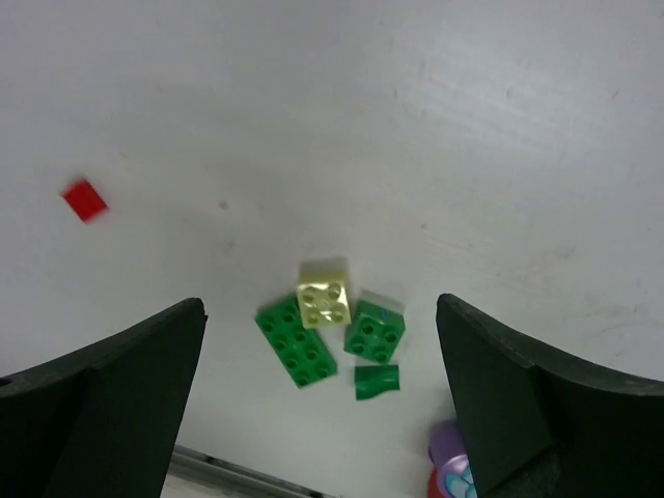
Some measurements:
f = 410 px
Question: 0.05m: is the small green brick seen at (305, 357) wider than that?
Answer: no

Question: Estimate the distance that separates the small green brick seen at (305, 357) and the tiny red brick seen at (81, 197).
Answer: ~0.182m

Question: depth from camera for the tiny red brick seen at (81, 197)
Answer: ~0.264m

